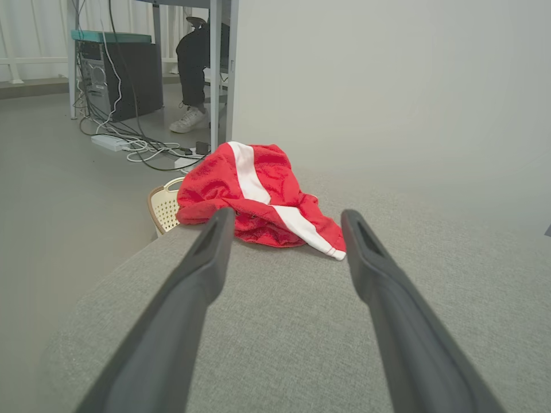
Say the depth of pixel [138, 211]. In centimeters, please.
It's 115.9 cm away.

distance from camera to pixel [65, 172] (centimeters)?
It's 140.3 cm away.

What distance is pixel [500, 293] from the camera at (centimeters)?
28.5 cm.

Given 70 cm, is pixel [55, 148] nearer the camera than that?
No.

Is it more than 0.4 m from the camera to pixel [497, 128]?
Yes.

